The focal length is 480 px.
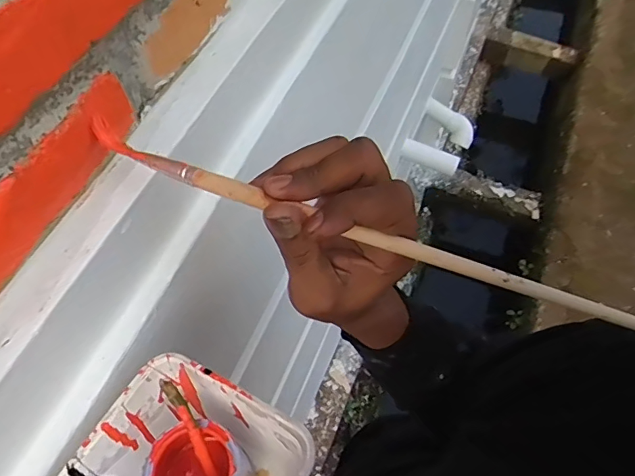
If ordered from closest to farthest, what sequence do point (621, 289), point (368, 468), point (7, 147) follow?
point (7, 147) < point (368, 468) < point (621, 289)

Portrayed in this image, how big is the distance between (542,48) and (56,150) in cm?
227.3

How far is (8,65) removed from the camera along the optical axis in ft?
0.683

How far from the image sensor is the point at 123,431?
0.949 feet

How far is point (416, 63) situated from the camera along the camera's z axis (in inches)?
47.07

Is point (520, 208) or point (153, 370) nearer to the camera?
point (153, 370)

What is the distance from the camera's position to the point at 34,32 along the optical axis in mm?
213

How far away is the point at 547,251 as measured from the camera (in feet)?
5.177

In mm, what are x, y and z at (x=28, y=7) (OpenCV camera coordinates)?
(-126, -101, 205)

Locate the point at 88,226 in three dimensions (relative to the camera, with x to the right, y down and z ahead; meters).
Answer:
(-0.134, -0.007, 0.276)

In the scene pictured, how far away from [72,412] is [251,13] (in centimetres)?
31.2

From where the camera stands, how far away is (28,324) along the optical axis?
0.247 metres

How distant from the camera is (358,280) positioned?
0.272 meters

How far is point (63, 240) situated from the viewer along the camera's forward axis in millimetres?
270

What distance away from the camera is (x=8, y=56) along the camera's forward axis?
20.7cm

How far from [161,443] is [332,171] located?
190 mm

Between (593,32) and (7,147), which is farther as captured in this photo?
(593,32)

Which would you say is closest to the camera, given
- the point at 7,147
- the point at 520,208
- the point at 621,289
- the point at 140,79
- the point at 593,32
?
the point at 7,147

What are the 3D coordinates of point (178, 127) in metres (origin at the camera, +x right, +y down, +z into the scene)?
(-0.093, -0.074, 0.316)

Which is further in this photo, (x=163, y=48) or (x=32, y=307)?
(x=163, y=48)

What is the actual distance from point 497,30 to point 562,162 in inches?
31.67

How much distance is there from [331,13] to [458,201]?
1477 mm
